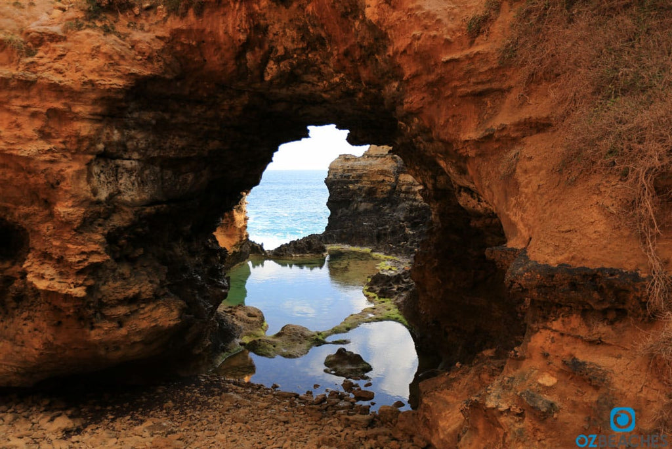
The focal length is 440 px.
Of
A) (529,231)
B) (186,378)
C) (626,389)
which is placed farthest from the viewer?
(186,378)

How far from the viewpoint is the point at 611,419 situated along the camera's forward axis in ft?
12.3

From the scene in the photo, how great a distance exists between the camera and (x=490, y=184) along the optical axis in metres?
5.75

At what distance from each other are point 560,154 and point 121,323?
7576 mm

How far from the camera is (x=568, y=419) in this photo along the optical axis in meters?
4.01

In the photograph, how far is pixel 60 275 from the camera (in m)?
7.27

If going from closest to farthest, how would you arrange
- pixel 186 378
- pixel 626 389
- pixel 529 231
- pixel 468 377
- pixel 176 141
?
pixel 626 389 < pixel 529 231 < pixel 468 377 < pixel 176 141 < pixel 186 378

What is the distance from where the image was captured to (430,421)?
22.1 feet

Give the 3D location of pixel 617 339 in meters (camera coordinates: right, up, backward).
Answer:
(2.55, -1.04, -3.99)

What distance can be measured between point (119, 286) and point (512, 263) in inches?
263

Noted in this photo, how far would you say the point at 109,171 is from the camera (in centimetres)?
769

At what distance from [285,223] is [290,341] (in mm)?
59489

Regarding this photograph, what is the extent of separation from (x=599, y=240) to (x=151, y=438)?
23.5 ft

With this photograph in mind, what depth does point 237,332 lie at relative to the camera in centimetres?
1387

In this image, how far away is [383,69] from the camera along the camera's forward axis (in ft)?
22.6

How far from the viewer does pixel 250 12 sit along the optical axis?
7.18 m

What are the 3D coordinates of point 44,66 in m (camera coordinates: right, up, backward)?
(-4.59, 2.48, -6.93)

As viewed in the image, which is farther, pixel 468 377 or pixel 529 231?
pixel 468 377

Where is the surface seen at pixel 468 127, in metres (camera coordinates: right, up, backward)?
(1.81, 1.31, -5.99)

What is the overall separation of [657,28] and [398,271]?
19.2 meters

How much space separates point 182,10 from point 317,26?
2.25 meters

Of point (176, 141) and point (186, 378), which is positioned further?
point (186, 378)

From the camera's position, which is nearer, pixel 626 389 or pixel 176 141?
pixel 626 389
